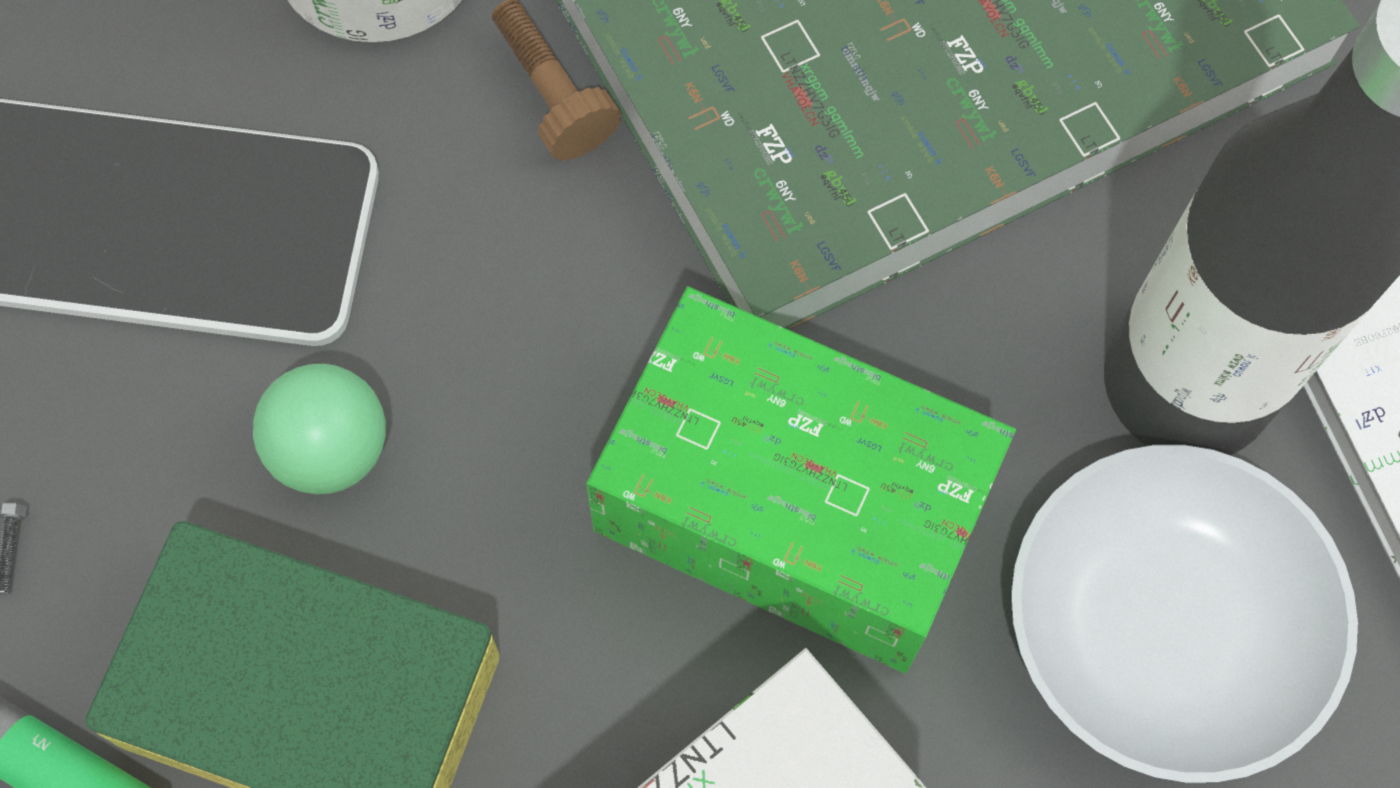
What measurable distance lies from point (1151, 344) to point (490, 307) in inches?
8.87

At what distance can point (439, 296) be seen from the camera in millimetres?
667

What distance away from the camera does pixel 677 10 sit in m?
0.677

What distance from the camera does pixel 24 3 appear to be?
0.706 m

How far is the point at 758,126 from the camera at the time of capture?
2.169 ft

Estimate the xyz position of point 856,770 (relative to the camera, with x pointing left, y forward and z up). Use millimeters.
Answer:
(-44, 532, -105)

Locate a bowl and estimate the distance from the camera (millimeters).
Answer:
[1184, 613], 626 millimeters

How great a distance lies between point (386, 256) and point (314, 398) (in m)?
0.082

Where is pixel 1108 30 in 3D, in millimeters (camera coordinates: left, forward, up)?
(-145, 676, 129)

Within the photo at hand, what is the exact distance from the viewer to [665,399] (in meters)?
0.596

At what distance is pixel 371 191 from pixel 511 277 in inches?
2.30

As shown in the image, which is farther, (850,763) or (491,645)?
(491,645)

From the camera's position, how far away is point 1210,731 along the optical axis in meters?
0.610

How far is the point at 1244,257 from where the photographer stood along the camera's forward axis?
52.0 cm

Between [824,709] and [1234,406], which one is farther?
[1234,406]

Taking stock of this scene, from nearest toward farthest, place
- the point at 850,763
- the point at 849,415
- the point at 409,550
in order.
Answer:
the point at 850,763
the point at 849,415
the point at 409,550

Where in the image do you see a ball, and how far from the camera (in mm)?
(319, 429), 606 mm

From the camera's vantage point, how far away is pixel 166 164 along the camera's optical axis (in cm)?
67.4

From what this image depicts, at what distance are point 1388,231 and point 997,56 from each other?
201 millimetres
